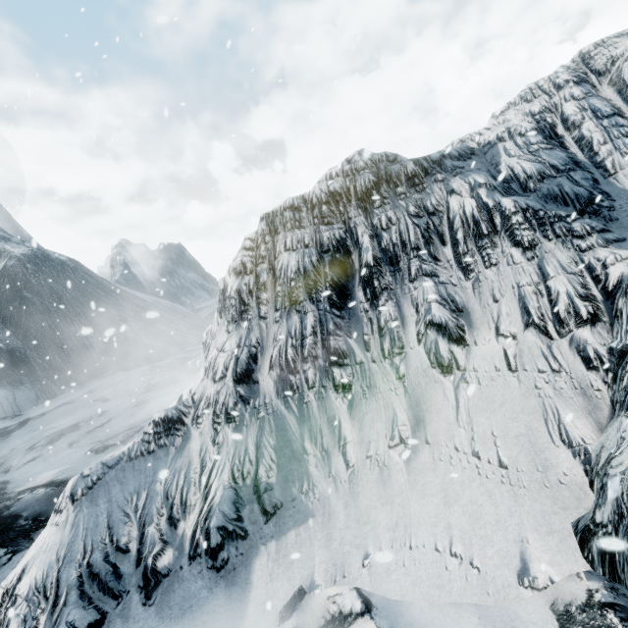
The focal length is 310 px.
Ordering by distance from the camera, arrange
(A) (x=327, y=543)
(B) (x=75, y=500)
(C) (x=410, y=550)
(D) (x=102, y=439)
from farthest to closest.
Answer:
(D) (x=102, y=439)
(B) (x=75, y=500)
(A) (x=327, y=543)
(C) (x=410, y=550)

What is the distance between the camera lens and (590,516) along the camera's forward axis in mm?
2764

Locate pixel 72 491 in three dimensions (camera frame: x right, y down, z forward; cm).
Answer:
(-355, 260, 461)

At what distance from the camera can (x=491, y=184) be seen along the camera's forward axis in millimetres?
5586

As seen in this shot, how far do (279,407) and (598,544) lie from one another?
3840 mm

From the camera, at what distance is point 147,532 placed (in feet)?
13.0

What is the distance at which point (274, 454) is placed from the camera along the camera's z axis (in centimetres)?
455

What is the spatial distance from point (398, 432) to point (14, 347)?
24.6 meters

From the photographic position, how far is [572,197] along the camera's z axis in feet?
17.2

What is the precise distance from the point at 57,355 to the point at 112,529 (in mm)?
20998

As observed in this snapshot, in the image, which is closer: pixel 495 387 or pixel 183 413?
pixel 495 387

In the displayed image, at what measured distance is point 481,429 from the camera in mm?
3855

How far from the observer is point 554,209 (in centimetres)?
523

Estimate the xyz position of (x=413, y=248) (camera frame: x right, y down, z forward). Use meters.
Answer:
(1.78, -1.17, 5.61)

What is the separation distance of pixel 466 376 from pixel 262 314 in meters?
3.71

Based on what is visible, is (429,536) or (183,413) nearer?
(429,536)

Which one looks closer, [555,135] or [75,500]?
[75,500]

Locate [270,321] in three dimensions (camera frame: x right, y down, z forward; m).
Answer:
(-0.84, 0.14, 6.07)

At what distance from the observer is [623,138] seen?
18.6 ft

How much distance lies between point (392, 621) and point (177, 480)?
326 centimetres

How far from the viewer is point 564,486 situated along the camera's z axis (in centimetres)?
312

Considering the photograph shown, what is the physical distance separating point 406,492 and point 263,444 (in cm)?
209

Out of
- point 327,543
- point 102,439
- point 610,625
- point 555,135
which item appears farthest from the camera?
point 102,439
